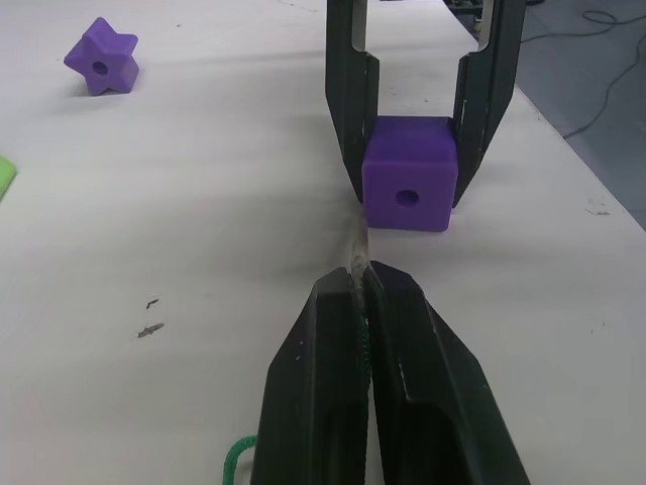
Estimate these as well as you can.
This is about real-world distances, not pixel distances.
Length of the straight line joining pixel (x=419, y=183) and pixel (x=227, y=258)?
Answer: 2.7 in
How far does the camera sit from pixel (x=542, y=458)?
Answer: 3.6 in
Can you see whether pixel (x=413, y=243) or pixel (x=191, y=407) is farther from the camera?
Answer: Pixel (x=413, y=243)
